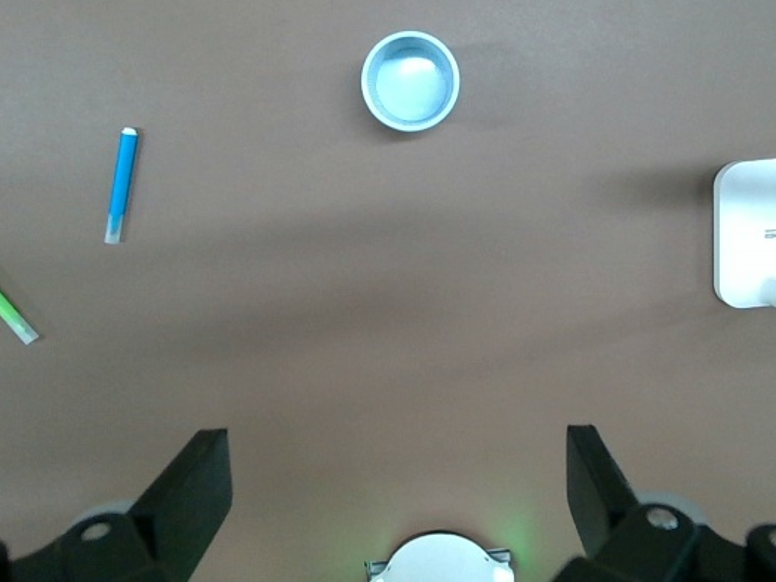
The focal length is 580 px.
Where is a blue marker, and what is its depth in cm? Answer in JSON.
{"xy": [120, 182], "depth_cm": 62.9}
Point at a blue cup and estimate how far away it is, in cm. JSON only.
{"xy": [409, 80], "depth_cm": 60.7}
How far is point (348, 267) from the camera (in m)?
0.66
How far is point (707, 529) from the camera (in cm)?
10.5
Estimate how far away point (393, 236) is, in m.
0.65
